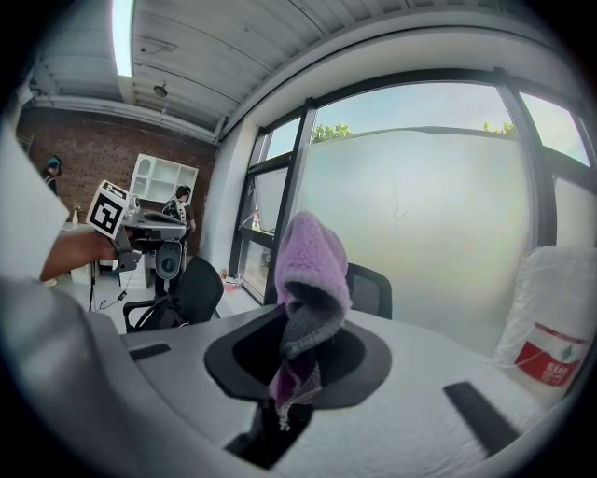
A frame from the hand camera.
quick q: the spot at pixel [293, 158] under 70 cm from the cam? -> no
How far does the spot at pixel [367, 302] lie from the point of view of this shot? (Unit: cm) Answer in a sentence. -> Looking through the camera, the spot at pixel [367, 302] is about 34.7 cm away.
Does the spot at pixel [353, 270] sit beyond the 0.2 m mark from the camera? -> yes
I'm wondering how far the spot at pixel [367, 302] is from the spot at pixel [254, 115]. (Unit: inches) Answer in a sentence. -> The spot at pixel [254, 115] and the spot at pixel [367, 302] sit about 88.2 in from each other.
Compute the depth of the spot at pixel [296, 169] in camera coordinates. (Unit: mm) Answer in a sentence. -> From where the picture was taken, the spot at pixel [296, 169] is about 1161 mm away.
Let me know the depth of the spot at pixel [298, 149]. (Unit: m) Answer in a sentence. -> Seen from the camera, the spot at pixel [298, 149] lies at a depth of 1.139 m.
